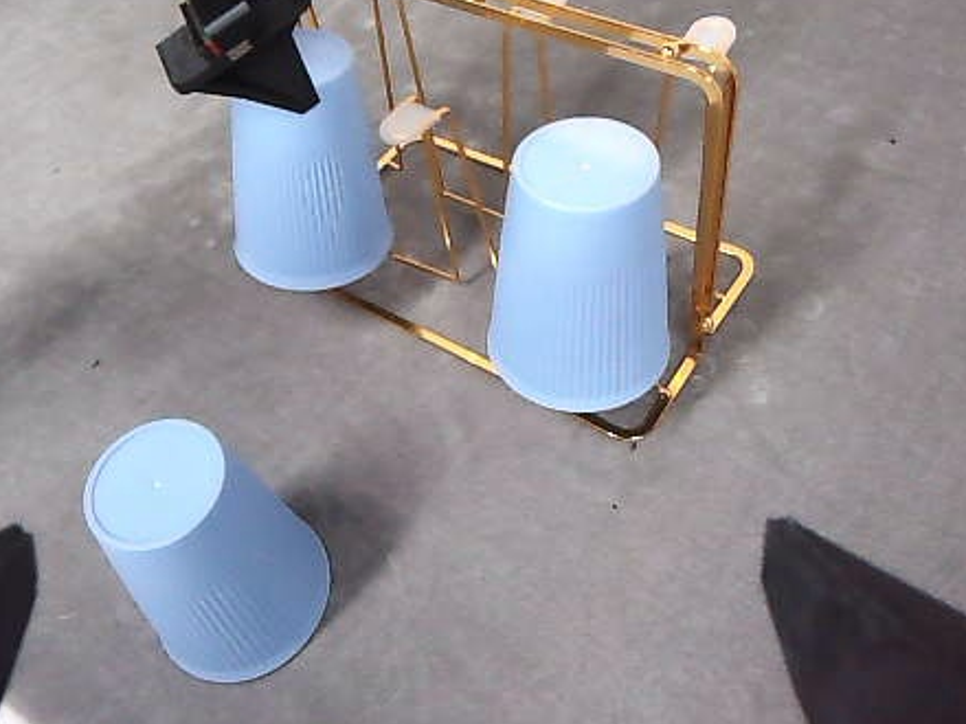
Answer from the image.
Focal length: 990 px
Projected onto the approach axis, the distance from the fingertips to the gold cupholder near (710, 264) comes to 30.6 cm.
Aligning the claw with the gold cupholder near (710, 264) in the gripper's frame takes 13.6 cm right and 6.2 cm down.
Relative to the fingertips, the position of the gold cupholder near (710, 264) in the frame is higher.
